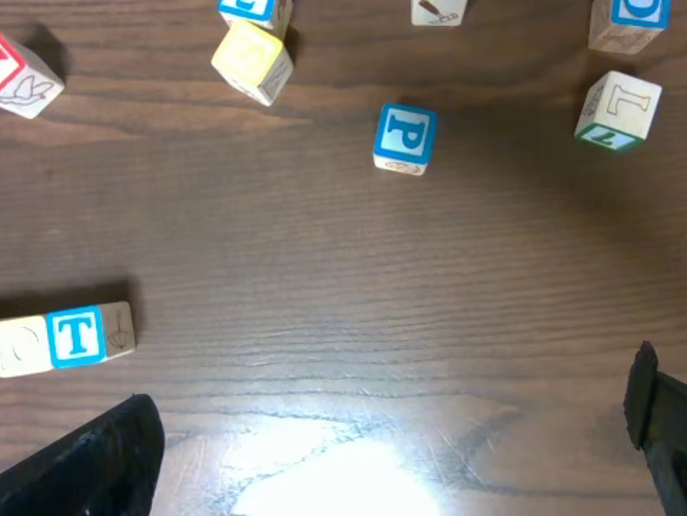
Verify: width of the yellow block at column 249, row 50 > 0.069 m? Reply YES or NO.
NO
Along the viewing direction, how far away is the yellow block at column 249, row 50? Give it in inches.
About 9.9 in from the camera.
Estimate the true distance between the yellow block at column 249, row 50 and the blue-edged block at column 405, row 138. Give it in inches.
It's about 3.8 in.
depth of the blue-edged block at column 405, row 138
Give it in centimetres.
Approximately 24.9 cm.
